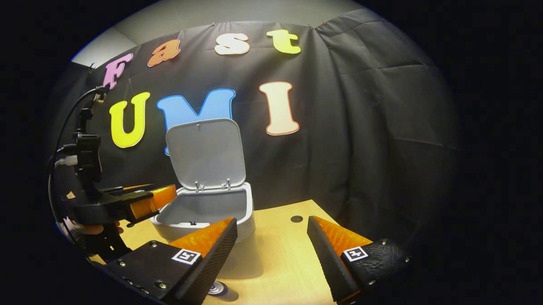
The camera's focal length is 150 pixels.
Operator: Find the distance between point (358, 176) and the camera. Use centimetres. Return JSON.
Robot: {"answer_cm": 70.1}
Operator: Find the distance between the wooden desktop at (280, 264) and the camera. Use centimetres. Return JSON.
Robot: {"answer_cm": 30.7}
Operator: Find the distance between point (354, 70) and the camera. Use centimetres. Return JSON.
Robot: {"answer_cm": 57.5}
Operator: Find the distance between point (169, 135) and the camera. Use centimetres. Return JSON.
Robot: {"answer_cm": 29.7}
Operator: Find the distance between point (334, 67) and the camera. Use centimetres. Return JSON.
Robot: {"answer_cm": 66.3}
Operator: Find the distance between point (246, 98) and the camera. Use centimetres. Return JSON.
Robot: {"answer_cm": 61.0}
